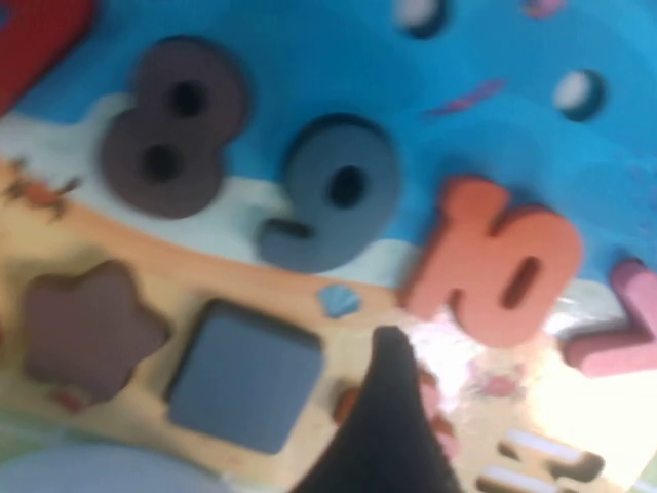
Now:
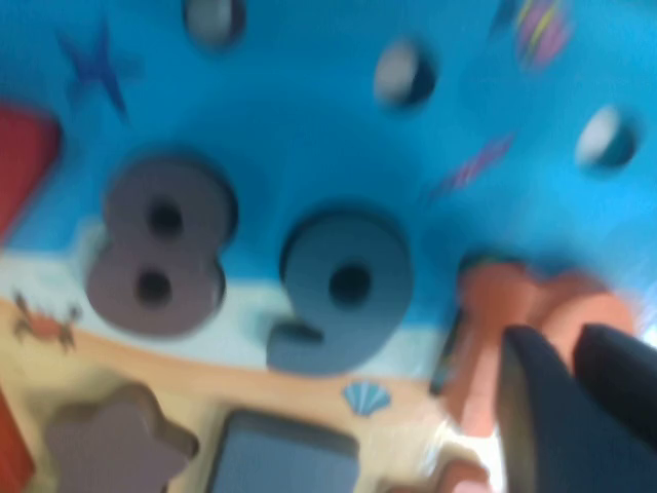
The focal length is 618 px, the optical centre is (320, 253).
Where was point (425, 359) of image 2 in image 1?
[395, 272]
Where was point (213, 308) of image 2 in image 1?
[216, 193]
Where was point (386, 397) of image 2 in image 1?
[357, 303]
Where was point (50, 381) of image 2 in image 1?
[35, 250]
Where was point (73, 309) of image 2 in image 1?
[72, 182]
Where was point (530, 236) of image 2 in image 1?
[503, 169]
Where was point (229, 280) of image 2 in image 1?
[234, 171]
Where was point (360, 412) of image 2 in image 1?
[332, 314]
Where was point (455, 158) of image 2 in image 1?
[453, 87]
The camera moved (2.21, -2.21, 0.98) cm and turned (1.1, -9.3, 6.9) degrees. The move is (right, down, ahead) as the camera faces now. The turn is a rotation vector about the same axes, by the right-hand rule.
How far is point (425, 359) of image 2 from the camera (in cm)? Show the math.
Same point in image 1: (395, 272)
Lens distortion: small
Corrected for the turn = (395, 272) rotated by (-1.1, 9.3, -6.9) degrees = (502, 269)
Shift in y = 269 - 359 = -90 px
Pixels from centre = 269 - 253 = 16 px
Depth = (focal length * move down - pixels from centre * move ahead) / shift = (618 * (-2.21) - 16 * 0.98) / (-90) = (-1365.78 - 15.68) / (-90) = -1381.46 / (-90) = 15.3 cm
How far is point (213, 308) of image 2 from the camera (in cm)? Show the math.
Same point in image 1: (216, 193)
Lens distortion: small
Corrected for the turn = (216, 193) rotated by (-1.1, 9.3, -6.9) degrees = (312, 212)
Shift in x = 312 - 213 = 99 px
Pixels from centre = 312 - 320 = -8 px
Depth = (focal length * move right - pixels from centre * move ahead) / shift = (618 * 2.21 - (-8) * 0.98) / 99 = (1365.78 - (-7.84)) / 99 = 1373.62 / 99 = 13.9 cm
